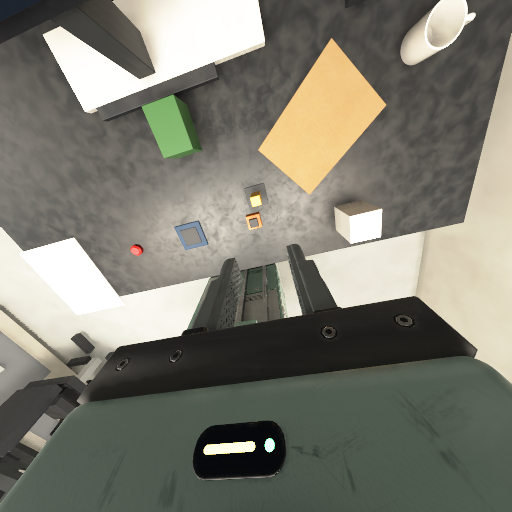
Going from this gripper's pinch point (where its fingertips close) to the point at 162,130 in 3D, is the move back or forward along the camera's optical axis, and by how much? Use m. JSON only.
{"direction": "forward", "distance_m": 0.331}

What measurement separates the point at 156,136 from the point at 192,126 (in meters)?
0.109

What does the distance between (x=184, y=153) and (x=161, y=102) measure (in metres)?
0.117

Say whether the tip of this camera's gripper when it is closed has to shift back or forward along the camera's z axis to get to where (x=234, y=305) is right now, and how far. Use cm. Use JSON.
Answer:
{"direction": "back", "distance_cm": 3.4}

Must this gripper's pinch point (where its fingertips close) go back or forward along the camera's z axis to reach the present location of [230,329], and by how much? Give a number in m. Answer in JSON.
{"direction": "back", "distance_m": 0.087}

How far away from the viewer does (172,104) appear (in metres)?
0.458

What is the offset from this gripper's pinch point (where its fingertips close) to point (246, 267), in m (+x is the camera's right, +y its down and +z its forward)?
(-0.046, 0.044, 0.622)

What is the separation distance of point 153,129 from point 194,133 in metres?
0.109

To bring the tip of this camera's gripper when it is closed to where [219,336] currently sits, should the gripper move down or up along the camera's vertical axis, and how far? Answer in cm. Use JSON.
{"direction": "down", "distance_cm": 2.3}

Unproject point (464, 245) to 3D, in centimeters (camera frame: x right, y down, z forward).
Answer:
(133.4, -6.7, 117.7)

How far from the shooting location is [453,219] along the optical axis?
2.164ft

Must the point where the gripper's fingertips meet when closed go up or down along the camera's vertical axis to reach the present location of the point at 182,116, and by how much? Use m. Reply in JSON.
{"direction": "up", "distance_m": 0.365}

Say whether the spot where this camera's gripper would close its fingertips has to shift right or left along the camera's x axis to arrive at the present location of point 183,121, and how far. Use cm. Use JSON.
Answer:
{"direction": "left", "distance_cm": 19.3}

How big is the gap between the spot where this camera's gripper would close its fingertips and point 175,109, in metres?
0.528

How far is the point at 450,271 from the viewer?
132.0 cm

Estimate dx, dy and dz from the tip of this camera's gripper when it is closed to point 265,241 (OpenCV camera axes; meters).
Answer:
(0.031, -0.061, 0.566)

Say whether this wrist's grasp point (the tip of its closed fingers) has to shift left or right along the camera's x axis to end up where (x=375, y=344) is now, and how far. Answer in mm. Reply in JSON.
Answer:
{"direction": "right", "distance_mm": 25}

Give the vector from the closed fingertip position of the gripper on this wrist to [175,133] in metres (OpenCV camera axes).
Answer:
(-0.219, -0.329, 0.334)

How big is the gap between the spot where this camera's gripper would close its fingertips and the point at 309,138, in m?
0.554

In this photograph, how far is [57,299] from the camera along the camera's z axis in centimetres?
189.8
